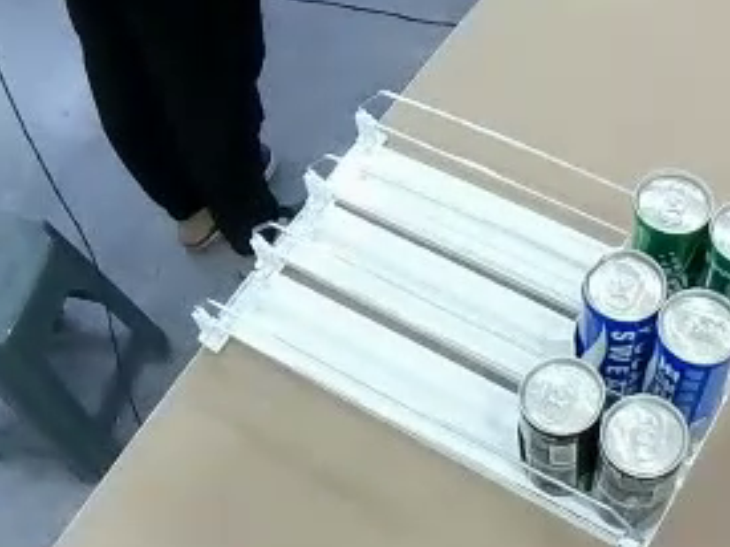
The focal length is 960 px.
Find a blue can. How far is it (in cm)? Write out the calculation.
Pixel: (625, 288)
Endpoints: (582, 315), (656, 328)
Size in the image = √((656 − 582)² + (328 − 315)²) = 75 px
Physical size ≈ 4.5 cm
Distance = focal length × physical size ÷ size in the image = 960 × 4.5 ÷ 75 = 57.6 cm
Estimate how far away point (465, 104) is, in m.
0.828
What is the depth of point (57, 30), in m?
2.264
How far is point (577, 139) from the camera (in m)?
0.797
